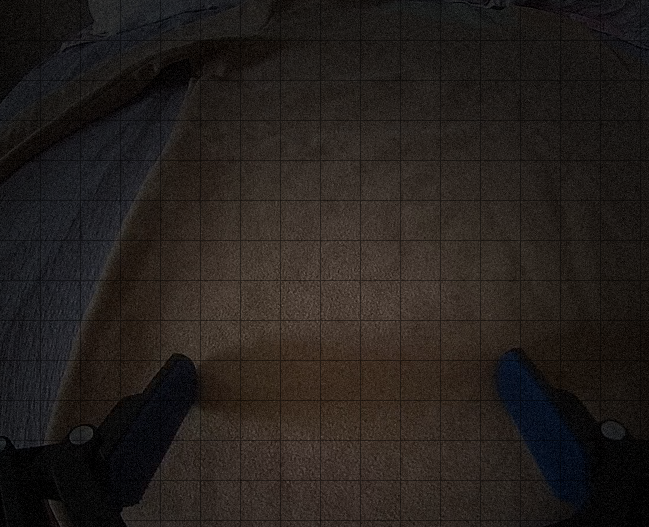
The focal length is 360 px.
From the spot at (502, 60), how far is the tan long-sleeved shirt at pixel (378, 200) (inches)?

7.7 inches

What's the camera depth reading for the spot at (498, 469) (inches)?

3.6 inches

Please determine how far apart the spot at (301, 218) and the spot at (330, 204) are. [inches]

0.5 inches

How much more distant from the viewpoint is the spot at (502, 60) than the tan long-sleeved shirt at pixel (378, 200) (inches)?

3.1 inches

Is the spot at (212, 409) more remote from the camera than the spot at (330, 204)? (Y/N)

N

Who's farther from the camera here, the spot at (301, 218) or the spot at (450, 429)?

the spot at (301, 218)

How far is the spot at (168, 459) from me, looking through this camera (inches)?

3.8 inches

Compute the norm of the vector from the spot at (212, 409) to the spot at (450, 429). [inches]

3.0 inches

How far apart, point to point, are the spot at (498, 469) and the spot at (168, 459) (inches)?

4.1 inches

